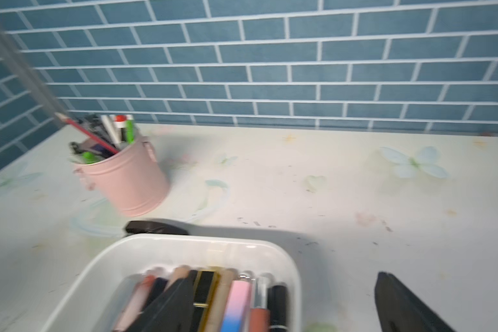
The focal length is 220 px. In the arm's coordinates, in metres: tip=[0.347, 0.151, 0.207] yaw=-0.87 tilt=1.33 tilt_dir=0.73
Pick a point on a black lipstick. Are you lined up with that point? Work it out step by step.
Black lipstick: at (277, 308)
Where the gripper would land if lowered straight down: below the picture
Offset right in the picture ~ -0.019 m
Offset up in the picture ~ 0.045 m
Picture right, in the arm's axes = (cos(yaw), sin(yaw)) = (cos(-0.87), sin(-0.87)) = (0.645, -0.764)
Picture up, in the arm's axes = (-sin(yaw), cos(yaw)) = (0.764, 0.645)
Move = offset right * picture right + offset up * picture up = -0.019 * (0.645, -0.764) + 0.045 * (0.764, 0.645) = (0.022, 0.044) m
Target = tip + move = (0.347, 0.151) + (0.022, 0.044) = (0.369, 0.195) m
Length of the move = sqrt(0.022**2 + 0.044**2) = 0.049 m
Lined up (within 0.02 m)? 0.049 >= 0.02, so no
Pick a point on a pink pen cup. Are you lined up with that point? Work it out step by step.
Pink pen cup: at (126, 180)
Where the gripper would land if lowered straight down: below the picture
Offset right in the picture ~ -0.255 m
Offset up in the picture ~ 0.200 m
Picture right, in the arm's axes = (cos(yaw), sin(yaw)) = (cos(-0.87), sin(-0.87)) = (0.645, -0.764)
Picture up, in the arm's axes = (-sin(yaw), cos(yaw)) = (0.764, 0.645)
Move = offset right * picture right + offset up * picture up = -0.255 * (0.645, -0.764) + 0.200 * (0.764, 0.645) = (-0.012, 0.324) m
Target = tip + move = (0.347, 0.151) + (-0.012, 0.324) = (0.335, 0.475) m
Length of the move = sqrt((-0.012)**2 + 0.324**2) = 0.324 m
Lined up (within 0.02 m)? 0.324 >= 0.02, so no
